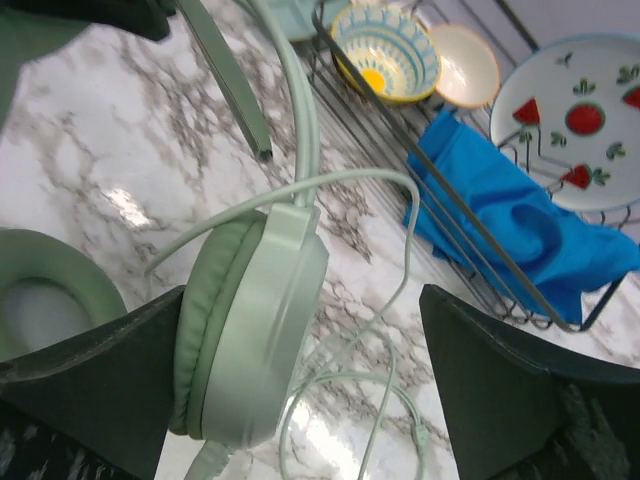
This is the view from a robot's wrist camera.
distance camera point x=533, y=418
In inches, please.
Roughly 2.8 inches from the viewpoint.

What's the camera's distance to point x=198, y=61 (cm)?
44.2 centimetres, roughly.

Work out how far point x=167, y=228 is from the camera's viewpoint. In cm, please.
It's roughly 38.2 centimetres from the lens.

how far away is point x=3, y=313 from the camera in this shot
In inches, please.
Point x=3, y=313 sits about 7.1 inches away.

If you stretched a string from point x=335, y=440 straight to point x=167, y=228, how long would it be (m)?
0.263 metres

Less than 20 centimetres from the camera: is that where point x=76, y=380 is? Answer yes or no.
yes

